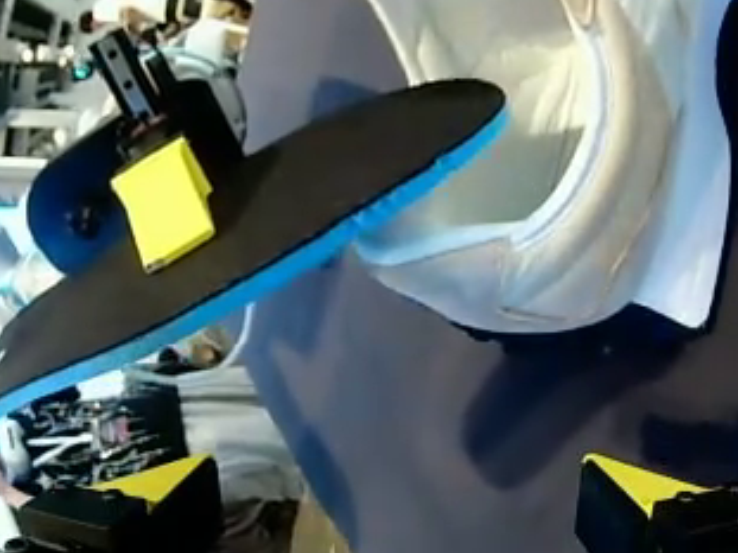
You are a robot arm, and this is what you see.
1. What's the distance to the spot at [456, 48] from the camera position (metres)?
Looks like 0.171 metres.
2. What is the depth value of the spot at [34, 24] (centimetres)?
About 482.8 centimetres from the camera.
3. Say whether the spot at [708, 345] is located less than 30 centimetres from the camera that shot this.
Yes.
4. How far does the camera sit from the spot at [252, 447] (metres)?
Maybe 1.510 metres.
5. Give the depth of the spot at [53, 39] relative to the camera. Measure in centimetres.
Around 496.2 centimetres.
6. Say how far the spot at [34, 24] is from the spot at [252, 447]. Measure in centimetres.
I'd say 647.5 centimetres.
